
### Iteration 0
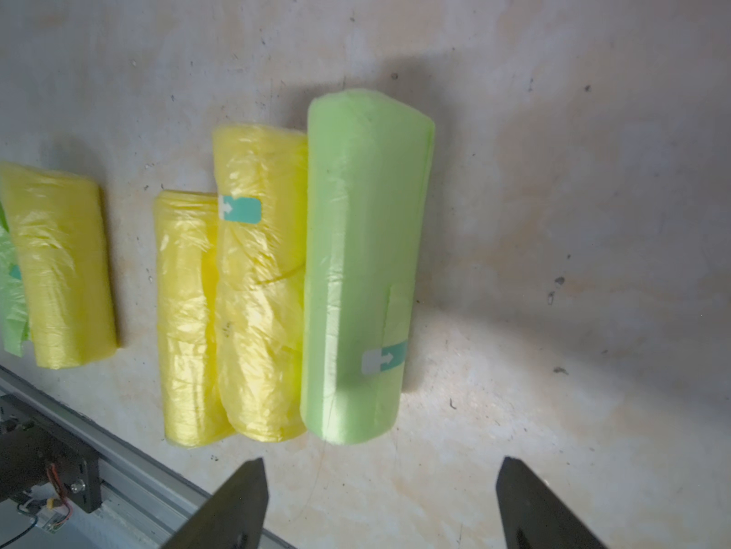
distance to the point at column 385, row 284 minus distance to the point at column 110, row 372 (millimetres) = -183

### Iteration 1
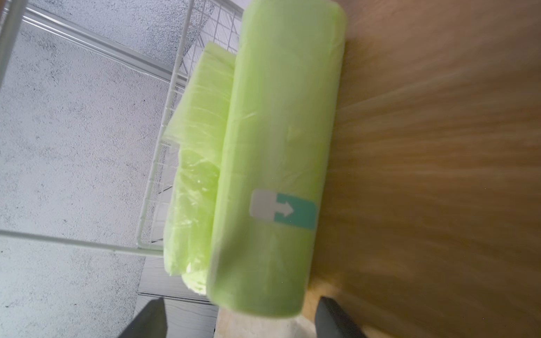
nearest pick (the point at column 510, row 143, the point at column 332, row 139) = point at column 510, row 143
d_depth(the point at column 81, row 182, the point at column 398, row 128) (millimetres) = 410
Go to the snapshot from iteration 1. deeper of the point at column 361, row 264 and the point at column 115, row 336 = point at column 115, row 336
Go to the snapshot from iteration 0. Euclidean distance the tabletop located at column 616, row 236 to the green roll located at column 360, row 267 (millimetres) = 98

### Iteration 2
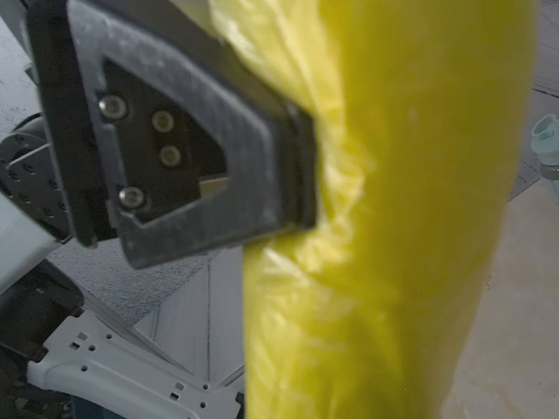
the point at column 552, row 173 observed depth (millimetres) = 435
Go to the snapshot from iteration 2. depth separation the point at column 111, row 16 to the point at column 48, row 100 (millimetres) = 30
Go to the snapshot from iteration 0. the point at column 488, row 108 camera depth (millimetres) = 128
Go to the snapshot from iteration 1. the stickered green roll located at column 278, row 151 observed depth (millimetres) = 94
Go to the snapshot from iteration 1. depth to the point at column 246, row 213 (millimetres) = 92
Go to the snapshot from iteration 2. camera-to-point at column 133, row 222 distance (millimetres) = 104
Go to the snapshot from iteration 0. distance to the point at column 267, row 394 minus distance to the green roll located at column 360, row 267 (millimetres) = 33
